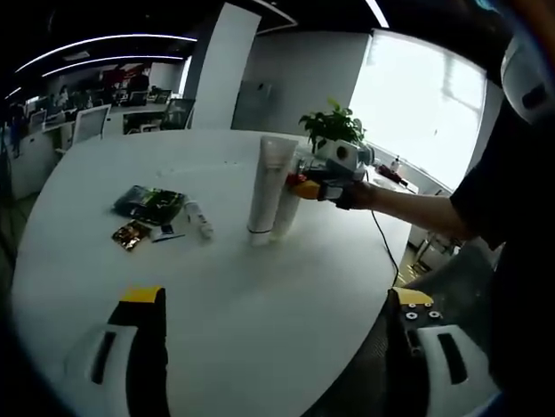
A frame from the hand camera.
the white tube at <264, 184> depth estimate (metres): 0.264
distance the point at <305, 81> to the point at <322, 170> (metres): 2.921
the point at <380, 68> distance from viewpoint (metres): 1.738
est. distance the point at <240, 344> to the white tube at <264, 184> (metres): 0.213
